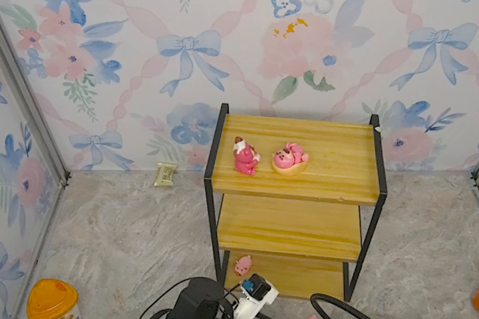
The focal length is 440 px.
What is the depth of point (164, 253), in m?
1.061
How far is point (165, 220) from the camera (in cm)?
112.9
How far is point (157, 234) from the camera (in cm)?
109.7
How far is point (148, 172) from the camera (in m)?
1.225
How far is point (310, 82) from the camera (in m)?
1.045
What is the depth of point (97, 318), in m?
0.957
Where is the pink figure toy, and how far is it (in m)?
(246, 159), 0.717 m
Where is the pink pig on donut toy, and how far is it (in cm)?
(288, 160), 72.8 cm
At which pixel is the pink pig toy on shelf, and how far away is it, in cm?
(242, 265), 100.2 cm
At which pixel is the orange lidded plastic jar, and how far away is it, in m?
(53, 303), 0.853 m
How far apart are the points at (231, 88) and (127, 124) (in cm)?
28.8
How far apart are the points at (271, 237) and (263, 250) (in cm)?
3.3
